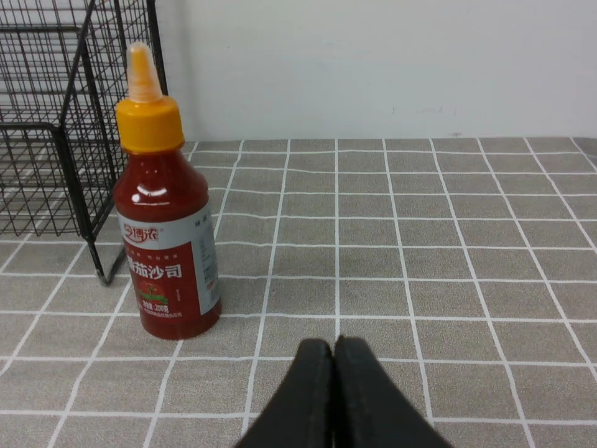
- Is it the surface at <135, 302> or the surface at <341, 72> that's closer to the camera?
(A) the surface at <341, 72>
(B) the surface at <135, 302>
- (B) the surface at <135, 302>
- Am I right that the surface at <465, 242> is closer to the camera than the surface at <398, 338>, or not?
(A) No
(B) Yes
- (A) No
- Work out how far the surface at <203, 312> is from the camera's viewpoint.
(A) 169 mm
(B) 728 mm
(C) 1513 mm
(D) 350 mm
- (D) 350 mm
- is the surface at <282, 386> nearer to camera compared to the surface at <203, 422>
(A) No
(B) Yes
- (B) Yes
